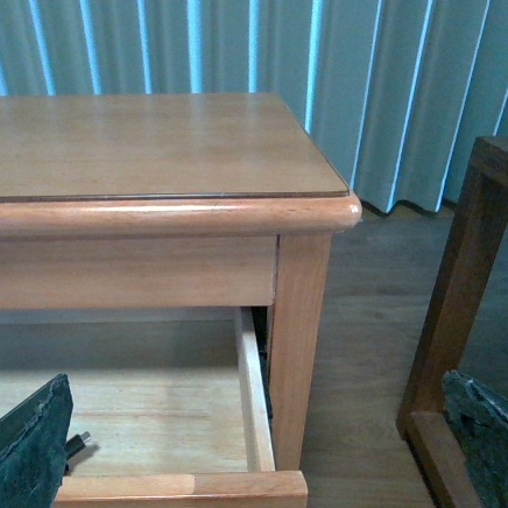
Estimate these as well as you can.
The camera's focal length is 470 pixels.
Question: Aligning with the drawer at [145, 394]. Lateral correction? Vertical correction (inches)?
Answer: left by 2.9 inches; down by 9.2 inches

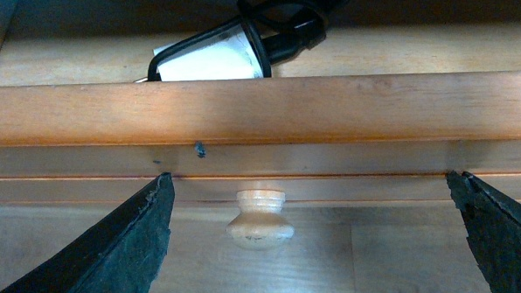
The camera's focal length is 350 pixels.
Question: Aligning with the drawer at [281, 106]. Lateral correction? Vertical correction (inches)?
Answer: left by 0.3 inches; up by 1.1 inches

